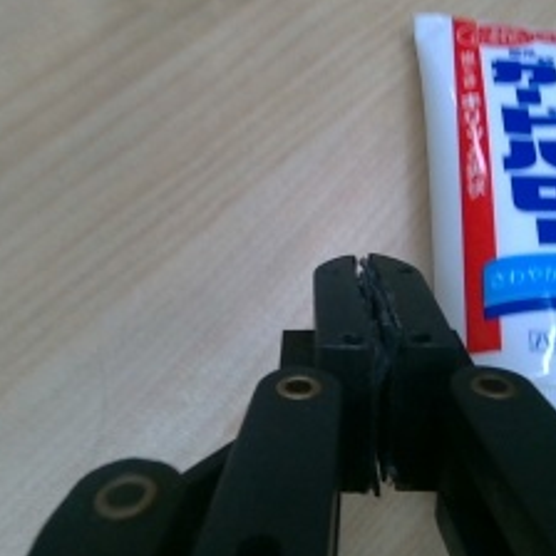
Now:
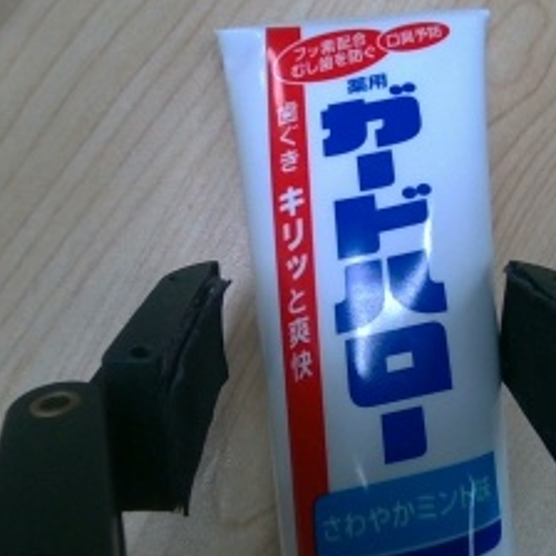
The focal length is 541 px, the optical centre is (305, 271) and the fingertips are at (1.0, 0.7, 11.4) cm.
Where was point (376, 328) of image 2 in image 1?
[532, 173]
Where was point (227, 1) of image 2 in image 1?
[415, 8]
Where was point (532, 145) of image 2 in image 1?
out of view
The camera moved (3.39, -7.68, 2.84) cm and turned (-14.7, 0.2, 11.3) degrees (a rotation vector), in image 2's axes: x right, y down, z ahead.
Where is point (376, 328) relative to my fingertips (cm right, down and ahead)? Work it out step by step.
Match in image 1: (532, 173)
Lens distortion: small
With the camera's turn undone = (532, 173) rotated by (14.7, -0.2, -11.3) degrees = (511, -28)
Disparity in y = -28 - 328 = -356 px
Pixels from centre = -28 - 271 = -299 px
Depth = (focal length * move down - pixels from centre * move ahead) / disparity = (541 * (-7.68) - (-299) * 2.84) / (-356) = (-4154.88 - (-849.16)) / (-356) = -3305.72 / (-356) = 9.3 cm
Right of the camera = (x - centre x) * depth / focal length = (376 - 305) * 9.3 / 541 = 1.2 cm
Down from the camera = (y - centre y) * depth / focal length = (328 - 271) * 9.3 / 541 = 1.0 cm
From the fingertips = (right, down, depth) - fingertips = (1.2, 1.0, 9.3) - (1.0, 0.7, 11.4) = (0.2, 0.3, -2.1) cm
If I closed now, would that point be between the fingertips? yes
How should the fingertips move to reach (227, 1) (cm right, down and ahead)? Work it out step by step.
Match in image 1: (415, 8)
Lens distortion: small
With the camera's turn undone = (415, 8) rotated by (14.7, -0.2, -11.3) degrees = (355, -213)
Disparity in y = -213 - 1 = -214 px
Pixels from centre = -213 - 271 = -484 px
Depth = (focal length * move down - pixels from centre * move ahead) / disparity = (541 * (-7.68) - (-484) * 2.84) / (-214) = (-4154.88 - (-1374.56)) / (-214) = -2780.32 / (-214) = 13.0 cm
Right of the camera = (x - centre x) * depth / focal length = (227 - 305) * 13.0 / 541 = -1.9 cm
Down from the camera = (y - centre y) * depth / focal length = (1 - 271) * 13.0 / 541 = -6.5 cm
From the fingertips = (right, down, depth) - fingertips = (-1.9, -6.5, 13.0) - (1.0, 0.7, 11.4) = (-2.9, -7.2, 1.6) cm
If I closed now, would that point be between the fingertips? no
